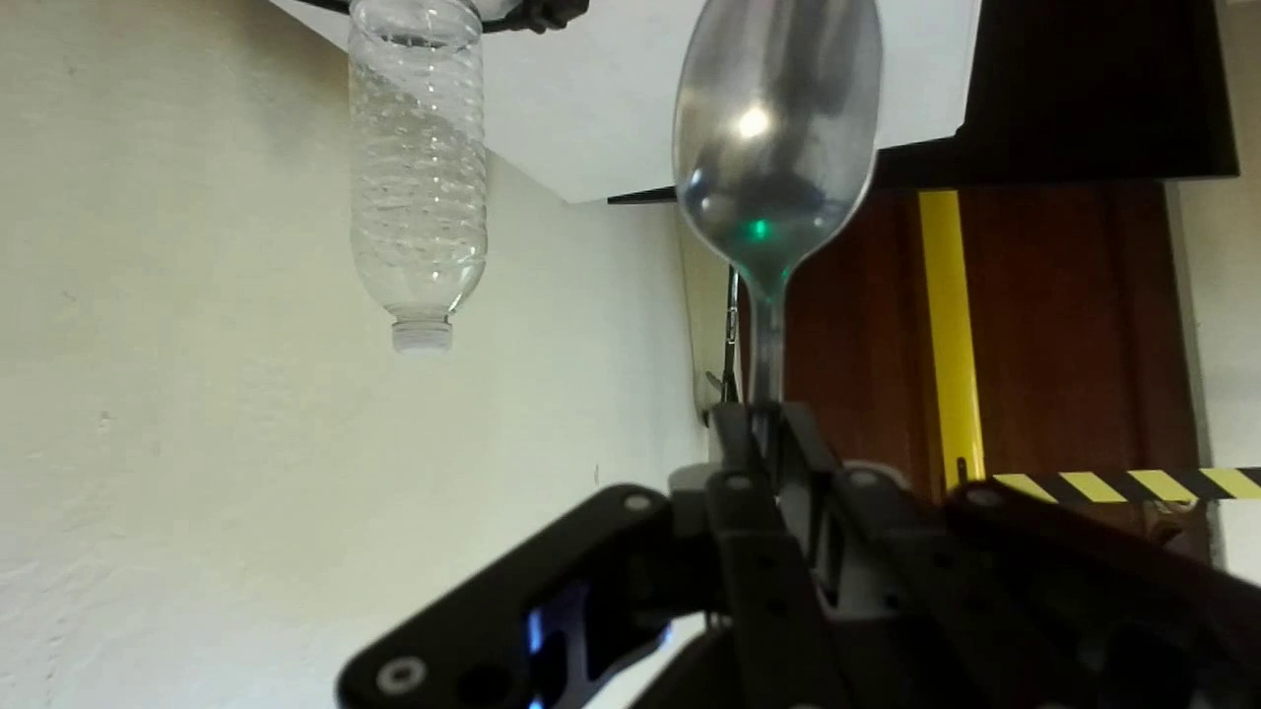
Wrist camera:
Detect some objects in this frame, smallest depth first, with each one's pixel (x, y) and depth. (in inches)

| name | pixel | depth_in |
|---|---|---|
| clear plastic bottle | [419, 234] | 12.9 |
| brown wooden door | [1078, 344] | 54.1 |

